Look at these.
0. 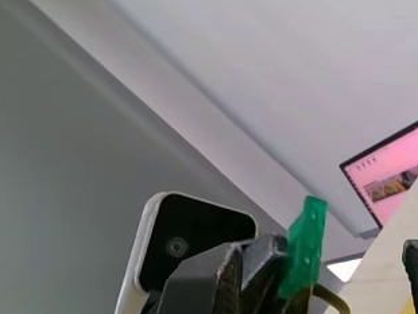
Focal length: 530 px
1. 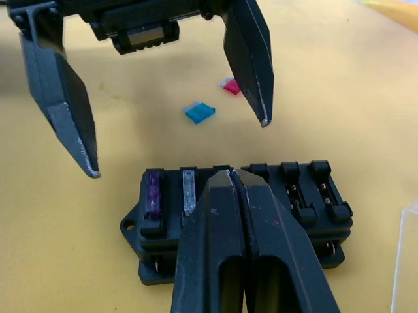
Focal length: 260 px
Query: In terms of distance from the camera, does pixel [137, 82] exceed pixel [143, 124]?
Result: yep
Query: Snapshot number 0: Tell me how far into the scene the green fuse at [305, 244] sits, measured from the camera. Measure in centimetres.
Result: Maybe 10.0 centimeters.
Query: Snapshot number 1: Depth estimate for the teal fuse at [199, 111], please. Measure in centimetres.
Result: Looks like 19.3 centimeters.
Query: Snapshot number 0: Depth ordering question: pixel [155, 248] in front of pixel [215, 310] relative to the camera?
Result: nope
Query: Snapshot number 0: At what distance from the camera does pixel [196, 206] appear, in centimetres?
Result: Roughly 21.8 centimeters.
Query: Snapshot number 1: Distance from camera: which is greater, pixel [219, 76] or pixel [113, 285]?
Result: I think pixel [219, 76].
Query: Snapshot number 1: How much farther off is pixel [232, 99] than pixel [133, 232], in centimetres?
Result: Pixel [232, 99] sits 8.8 centimeters further back.
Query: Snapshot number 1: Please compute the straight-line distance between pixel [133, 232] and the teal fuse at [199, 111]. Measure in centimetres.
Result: Roughly 10.4 centimeters in a straight line.
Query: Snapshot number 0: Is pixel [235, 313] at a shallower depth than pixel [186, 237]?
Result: yep
